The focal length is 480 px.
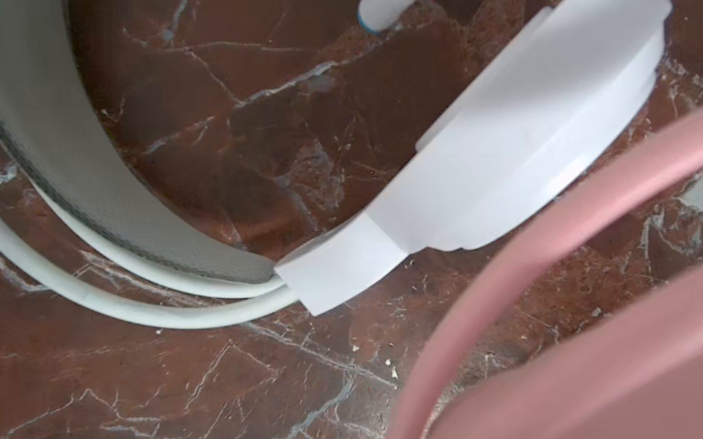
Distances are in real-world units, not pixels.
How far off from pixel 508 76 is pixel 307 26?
0.116 meters

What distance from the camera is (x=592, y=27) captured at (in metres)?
0.095

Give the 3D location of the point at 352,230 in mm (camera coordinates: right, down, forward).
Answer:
(1, 3, 141)

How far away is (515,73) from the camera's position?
9.6 centimetres

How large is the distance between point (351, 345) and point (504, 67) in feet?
0.456

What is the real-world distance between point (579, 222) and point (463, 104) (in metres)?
0.046

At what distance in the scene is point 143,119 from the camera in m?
0.197

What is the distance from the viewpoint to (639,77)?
104mm

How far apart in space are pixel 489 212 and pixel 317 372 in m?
0.124

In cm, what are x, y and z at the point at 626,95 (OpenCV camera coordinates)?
(6.2, -2.6, 10.4)

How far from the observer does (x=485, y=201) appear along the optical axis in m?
0.108

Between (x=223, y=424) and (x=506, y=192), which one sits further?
(x=223, y=424)

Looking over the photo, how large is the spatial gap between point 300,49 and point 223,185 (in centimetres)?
5.9

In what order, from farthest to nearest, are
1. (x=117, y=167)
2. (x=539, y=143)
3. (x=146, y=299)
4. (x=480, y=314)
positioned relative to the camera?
1. (x=146, y=299)
2. (x=117, y=167)
3. (x=539, y=143)
4. (x=480, y=314)

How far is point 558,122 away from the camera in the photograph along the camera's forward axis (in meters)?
0.098

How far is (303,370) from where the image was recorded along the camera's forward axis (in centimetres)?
20.7

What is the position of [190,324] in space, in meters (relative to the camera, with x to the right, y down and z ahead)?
(-0.052, 0.033, 0.159)

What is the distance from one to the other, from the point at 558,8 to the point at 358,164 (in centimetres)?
11.1

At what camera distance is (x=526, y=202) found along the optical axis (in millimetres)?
112

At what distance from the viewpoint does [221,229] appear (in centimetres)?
20.1

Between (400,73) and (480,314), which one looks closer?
(480,314)

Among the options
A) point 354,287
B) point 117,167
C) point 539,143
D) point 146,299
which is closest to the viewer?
point 539,143
